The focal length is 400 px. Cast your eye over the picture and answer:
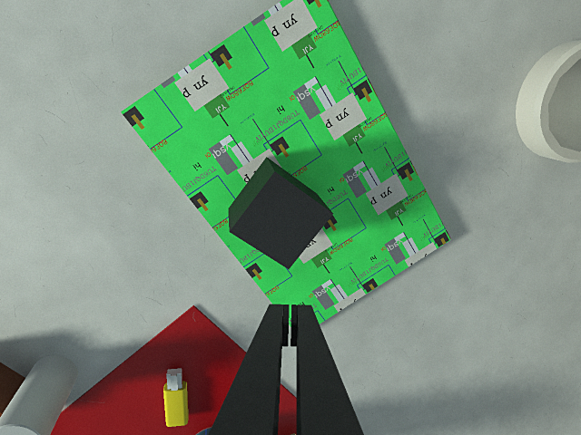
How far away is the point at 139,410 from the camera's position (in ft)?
1.131

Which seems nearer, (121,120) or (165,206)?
(121,120)

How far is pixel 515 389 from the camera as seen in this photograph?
1.356 feet

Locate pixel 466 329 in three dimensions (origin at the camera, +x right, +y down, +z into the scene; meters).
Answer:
(0.165, 0.105, 0.377)

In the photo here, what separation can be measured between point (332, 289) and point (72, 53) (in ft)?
0.815

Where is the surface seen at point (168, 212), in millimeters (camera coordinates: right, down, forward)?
(-90, -4, 294)

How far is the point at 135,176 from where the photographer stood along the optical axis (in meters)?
0.282

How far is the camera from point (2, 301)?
0.972 ft

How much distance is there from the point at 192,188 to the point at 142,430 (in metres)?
0.229

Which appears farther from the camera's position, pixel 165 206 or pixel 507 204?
pixel 507 204

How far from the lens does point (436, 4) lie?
0.908ft

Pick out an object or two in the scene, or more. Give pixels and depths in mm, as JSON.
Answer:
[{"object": "plug", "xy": [175, 399], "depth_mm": 333}, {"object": "book", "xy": [309, 130], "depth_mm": 282}, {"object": "cylinder", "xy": [40, 398], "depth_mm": 277}, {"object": "block", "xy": [277, 214], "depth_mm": 249}]

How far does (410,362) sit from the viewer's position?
37.9 centimetres

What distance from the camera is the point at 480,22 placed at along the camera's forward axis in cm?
28.6

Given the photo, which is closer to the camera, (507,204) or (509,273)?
(507,204)

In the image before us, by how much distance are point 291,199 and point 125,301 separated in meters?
0.163

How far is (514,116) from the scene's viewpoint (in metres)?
0.313

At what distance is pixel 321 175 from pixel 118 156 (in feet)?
0.470
